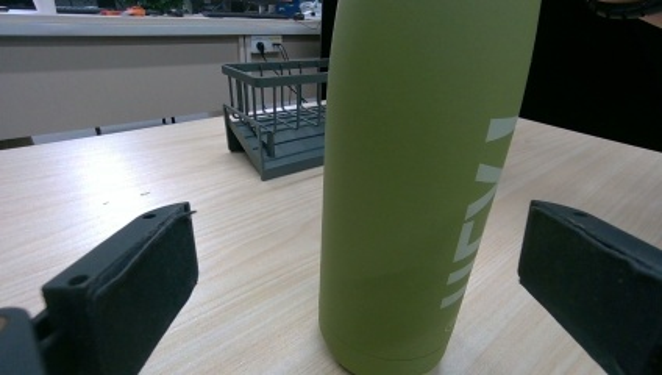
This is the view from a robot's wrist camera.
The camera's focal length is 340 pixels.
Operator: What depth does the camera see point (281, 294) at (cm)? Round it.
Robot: 21
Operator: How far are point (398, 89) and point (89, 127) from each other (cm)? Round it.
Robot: 168
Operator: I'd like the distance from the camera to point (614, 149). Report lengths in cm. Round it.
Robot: 50
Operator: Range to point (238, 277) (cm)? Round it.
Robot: 22
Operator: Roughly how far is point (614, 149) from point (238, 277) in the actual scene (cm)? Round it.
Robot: 57
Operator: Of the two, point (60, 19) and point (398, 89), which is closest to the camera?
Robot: point (398, 89)
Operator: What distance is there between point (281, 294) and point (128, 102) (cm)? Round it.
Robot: 156
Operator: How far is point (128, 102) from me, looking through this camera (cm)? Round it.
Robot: 145
